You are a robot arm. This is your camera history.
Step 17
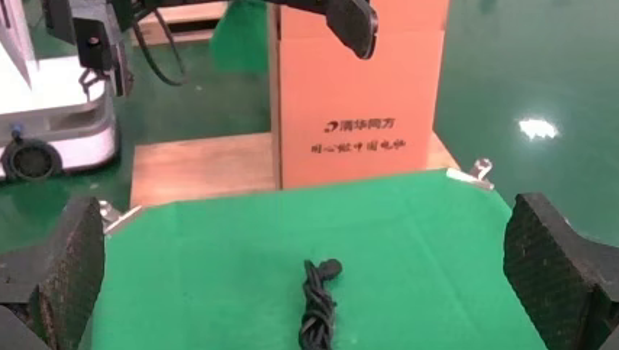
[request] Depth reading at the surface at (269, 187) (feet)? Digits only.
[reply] 6.3
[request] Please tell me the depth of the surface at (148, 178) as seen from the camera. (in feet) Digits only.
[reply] 6.5
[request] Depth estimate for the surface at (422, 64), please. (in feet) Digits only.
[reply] 5.1
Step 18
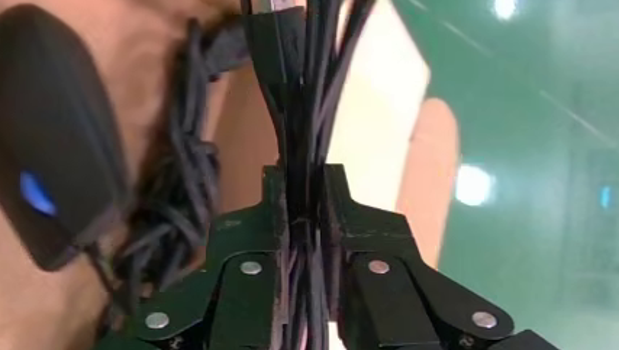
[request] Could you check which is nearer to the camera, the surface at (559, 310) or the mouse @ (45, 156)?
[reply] mouse @ (45, 156)
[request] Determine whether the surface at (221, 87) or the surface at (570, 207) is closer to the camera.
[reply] surface at (221, 87)
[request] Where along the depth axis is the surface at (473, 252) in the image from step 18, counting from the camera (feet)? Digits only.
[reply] 5.8
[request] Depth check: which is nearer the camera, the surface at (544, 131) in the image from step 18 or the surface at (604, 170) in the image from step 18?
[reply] surface at (544, 131) in the image from step 18
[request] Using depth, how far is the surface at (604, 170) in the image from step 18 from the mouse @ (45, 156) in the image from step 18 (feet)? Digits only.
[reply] 8.1
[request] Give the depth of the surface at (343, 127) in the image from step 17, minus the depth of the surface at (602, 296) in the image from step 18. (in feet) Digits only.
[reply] -2.6
